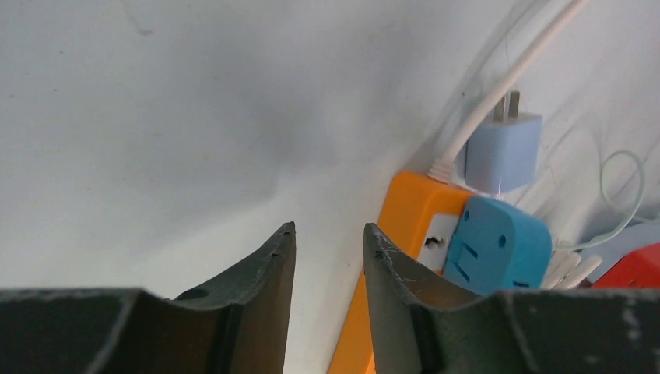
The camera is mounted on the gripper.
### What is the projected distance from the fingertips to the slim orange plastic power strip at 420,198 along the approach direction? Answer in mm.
Around 26 millimeters forward.

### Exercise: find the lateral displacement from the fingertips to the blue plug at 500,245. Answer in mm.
It comes to 79 millimeters right.

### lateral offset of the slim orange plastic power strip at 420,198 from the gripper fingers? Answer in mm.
About 48 millimeters right.

